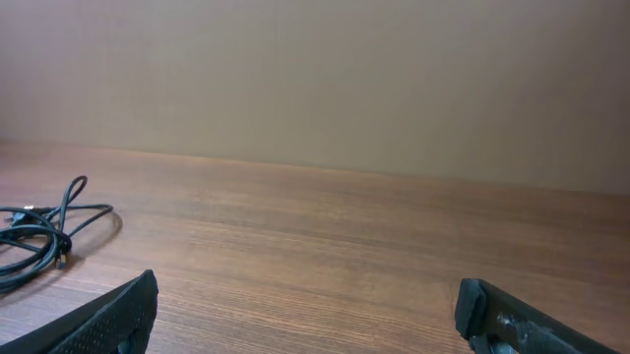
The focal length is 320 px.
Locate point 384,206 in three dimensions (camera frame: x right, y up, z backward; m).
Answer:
(0.115, -0.048, -0.509)

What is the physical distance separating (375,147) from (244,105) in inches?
10.57

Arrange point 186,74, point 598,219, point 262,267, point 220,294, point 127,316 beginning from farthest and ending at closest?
1. point 186,74
2. point 598,219
3. point 262,267
4. point 220,294
5. point 127,316

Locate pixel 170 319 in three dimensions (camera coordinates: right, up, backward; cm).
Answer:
(-13.7, -13.9, -30.8)

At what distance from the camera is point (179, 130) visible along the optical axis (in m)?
0.68

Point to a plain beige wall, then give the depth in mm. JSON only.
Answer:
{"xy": [315, 80], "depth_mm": 581}

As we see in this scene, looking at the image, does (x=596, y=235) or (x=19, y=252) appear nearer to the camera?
(x=19, y=252)

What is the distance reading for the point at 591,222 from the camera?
46.9 cm

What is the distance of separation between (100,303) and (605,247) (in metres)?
0.56

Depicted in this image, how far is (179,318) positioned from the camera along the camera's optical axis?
0.31 m

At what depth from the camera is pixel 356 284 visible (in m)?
0.35

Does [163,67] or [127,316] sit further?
[163,67]

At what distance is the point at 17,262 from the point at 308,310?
355 mm

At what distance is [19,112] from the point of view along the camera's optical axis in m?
0.74

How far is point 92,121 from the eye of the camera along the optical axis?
71.2 centimetres

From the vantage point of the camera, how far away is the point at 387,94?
22.34 inches

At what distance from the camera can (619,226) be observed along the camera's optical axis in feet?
1.51

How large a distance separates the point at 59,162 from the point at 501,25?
0.86 meters
